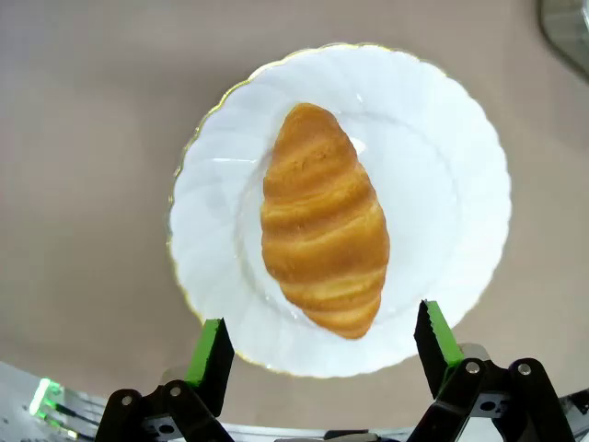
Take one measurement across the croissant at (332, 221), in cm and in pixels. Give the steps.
Physical size ≈ 6.4 cm
Edge pixels: (261, 221), (385, 221)
Size in pixels = 385 - 261 = 124 px
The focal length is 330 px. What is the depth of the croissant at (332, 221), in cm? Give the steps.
Depth = focal length × physical size / size in pixels = 330 × 6.4 / 124 = 17.0 cm
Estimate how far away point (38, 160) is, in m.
0.166
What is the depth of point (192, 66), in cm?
16.2
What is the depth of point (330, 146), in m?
0.154
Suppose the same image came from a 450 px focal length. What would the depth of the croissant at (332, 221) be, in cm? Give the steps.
Depth = focal length × physical size / size in pixels = 450 × 6.4 / 124 = 23.2 cm
